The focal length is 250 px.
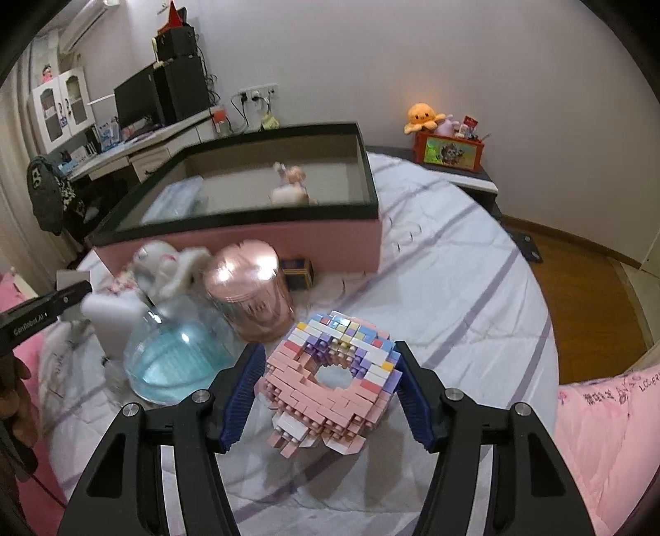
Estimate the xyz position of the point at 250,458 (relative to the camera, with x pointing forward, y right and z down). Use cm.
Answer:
(10.5, -3.9, 9.1)

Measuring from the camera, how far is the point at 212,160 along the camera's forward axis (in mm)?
335

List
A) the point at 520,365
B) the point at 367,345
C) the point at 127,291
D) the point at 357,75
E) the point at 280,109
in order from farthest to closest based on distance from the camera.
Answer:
the point at 280,109, the point at 357,75, the point at 127,291, the point at 520,365, the point at 367,345

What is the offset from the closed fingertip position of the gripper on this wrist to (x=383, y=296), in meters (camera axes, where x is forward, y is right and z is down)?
(0.041, 0.039, -0.027)

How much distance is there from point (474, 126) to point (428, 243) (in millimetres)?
1244

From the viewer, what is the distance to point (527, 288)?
0.160 meters

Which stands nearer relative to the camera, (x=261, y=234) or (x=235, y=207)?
(x=261, y=234)

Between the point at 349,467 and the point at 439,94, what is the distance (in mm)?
1421

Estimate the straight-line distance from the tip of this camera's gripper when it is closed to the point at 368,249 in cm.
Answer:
7.9

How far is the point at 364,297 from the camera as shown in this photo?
171mm

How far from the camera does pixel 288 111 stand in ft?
3.763

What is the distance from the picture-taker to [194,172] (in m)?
0.345

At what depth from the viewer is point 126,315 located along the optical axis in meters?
0.127

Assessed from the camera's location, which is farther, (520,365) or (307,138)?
(307,138)

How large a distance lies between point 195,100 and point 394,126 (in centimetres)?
107.0

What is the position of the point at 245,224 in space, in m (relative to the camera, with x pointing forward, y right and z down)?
(0.162, -0.053, -0.039)

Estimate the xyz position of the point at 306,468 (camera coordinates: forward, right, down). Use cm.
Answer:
(10.1, -0.9, 9.2)

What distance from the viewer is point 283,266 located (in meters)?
0.176

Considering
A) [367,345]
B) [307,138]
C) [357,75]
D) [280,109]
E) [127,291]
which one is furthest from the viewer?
[280,109]

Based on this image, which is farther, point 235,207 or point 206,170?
point 206,170

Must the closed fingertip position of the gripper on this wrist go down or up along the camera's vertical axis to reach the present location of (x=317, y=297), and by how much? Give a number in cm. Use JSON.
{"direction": "up", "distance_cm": 2.6}

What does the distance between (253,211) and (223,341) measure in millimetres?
83

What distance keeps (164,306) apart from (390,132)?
135.6cm

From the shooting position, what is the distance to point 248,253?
142mm

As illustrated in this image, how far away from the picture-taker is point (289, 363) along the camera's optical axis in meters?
0.095

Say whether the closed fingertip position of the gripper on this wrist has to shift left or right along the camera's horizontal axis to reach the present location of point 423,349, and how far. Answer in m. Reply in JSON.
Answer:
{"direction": "right", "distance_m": 0.058}
